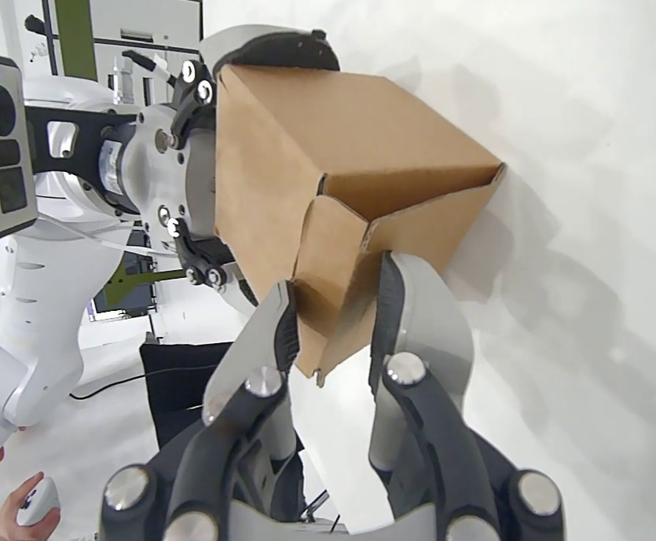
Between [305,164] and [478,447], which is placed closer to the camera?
[478,447]

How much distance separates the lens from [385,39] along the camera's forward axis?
17.9 centimetres

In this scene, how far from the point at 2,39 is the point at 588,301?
7.423 metres

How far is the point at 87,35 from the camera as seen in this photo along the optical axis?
2.049ft

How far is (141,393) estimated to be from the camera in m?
0.730

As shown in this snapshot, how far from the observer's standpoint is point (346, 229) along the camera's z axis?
0.105m

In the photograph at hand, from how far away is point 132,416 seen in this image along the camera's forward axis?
28.00 inches

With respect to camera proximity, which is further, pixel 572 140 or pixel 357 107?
pixel 357 107

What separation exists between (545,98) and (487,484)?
0.117 metres

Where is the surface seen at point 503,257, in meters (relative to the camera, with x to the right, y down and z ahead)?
(0.068, -0.005, 0.140)

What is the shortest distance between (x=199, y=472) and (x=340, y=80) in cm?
15.2

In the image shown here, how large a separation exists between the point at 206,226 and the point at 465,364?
14.9 centimetres

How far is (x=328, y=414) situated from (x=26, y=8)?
7.239 m

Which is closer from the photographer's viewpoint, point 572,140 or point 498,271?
point 572,140

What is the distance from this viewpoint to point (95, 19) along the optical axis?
0.627 meters

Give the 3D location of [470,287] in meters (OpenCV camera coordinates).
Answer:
(0.062, 0.007, 0.158)

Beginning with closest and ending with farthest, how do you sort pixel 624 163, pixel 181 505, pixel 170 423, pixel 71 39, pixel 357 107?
pixel 181 505, pixel 624 163, pixel 357 107, pixel 71 39, pixel 170 423

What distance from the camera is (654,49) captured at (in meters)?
0.086

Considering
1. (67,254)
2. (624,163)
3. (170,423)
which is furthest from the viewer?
(170,423)

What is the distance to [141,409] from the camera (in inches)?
28.35

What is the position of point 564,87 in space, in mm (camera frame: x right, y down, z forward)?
(73, -57, 109)

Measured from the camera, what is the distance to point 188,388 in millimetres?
766

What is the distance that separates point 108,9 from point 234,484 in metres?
0.829
